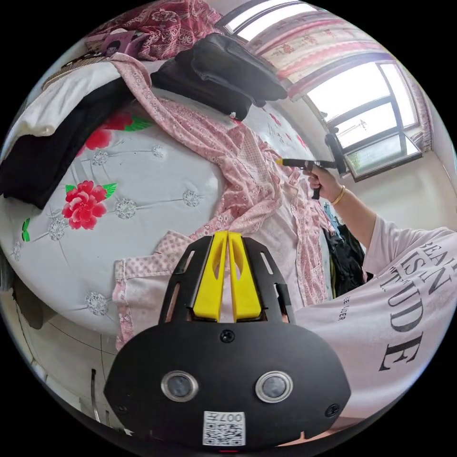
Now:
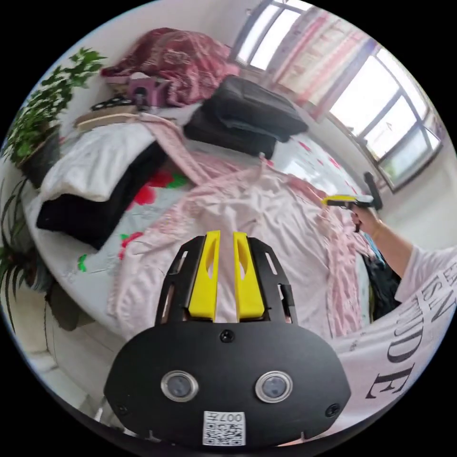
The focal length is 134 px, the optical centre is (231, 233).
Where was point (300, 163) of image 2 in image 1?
[270, 133]
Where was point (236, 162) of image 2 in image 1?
[205, 115]
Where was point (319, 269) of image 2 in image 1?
[288, 235]
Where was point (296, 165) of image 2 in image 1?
[266, 134]
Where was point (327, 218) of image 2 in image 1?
[294, 187]
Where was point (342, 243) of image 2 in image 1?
[307, 213]
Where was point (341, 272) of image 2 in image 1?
[307, 241]
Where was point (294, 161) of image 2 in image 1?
[265, 130]
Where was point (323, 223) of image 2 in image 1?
[290, 192]
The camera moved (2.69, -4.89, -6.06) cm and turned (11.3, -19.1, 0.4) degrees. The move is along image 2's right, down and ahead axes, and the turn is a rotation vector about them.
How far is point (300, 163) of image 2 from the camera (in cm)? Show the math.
Same point in image 1: (270, 133)
Lens distortion: too large to triangulate
Depth by eye ≈ 78.5 cm
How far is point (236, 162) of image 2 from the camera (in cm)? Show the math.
Same point in image 1: (205, 115)
Lens distortion: too large to triangulate
Depth by eye ≈ 53.3 cm
